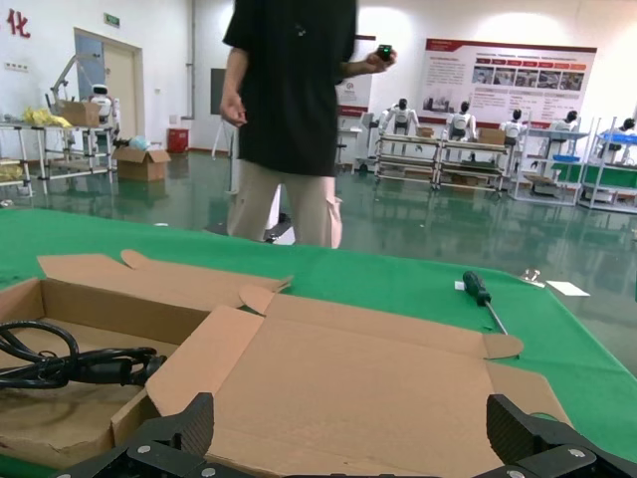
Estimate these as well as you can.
I need to know: is the point at x=498, y=279 over 0.5 m from the camera? Answer yes or no.
Yes.
I need to know: is the point at x=146, y=156 over 2 m from the camera? Answer yes or no.
Yes.
I need to know: is the person at x=290, y=110 over 0.82 m from the camera? Answer yes or no.
Yes.
I need to know: is the point at x=598, y=53 over 3 m from the camera? Answer yes or no.
Yes.
I need to know: is the point at x=526, y=254 over 2 m from the camera? Answer yes or no.
Yes.
